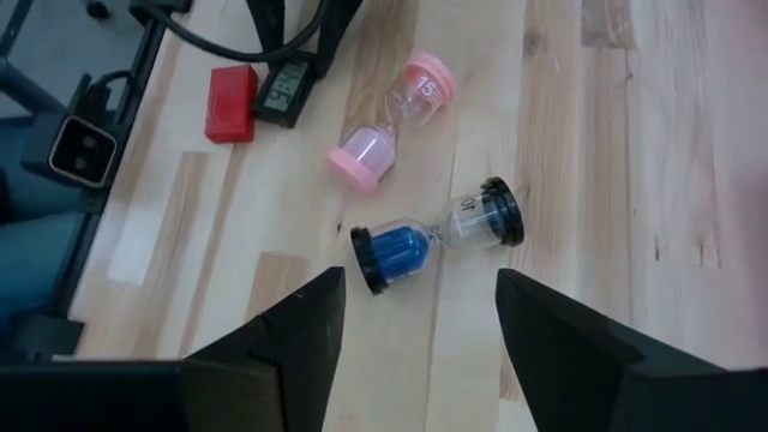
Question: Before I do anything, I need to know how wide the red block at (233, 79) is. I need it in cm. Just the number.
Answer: 3.6

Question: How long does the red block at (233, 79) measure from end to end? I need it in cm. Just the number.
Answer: 6.3

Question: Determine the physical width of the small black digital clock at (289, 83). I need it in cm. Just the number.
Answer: 3.7

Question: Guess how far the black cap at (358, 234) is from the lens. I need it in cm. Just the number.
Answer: 24.3

